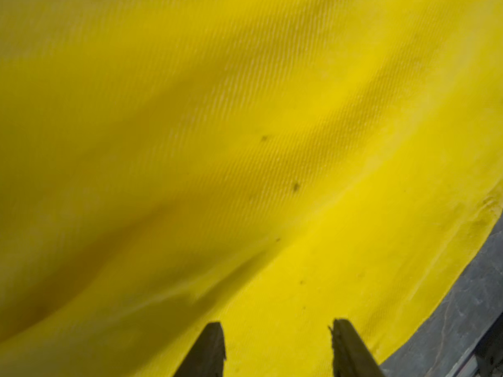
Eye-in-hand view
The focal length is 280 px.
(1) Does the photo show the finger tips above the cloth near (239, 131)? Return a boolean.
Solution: False
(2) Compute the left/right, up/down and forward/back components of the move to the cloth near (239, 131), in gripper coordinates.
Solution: Left 1.2 cm, up 5.6 cm, forward 3.9 cm
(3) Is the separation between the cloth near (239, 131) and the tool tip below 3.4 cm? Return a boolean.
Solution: False
